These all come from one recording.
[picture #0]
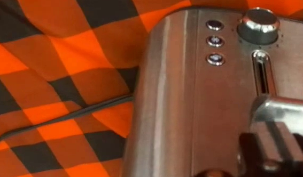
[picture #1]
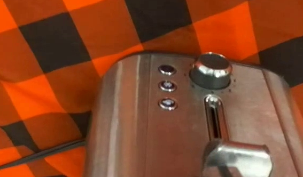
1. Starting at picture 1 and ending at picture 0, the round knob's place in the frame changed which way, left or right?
right
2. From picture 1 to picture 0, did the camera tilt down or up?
down
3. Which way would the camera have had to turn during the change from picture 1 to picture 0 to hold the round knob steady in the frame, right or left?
right
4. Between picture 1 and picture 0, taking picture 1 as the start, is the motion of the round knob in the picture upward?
yes
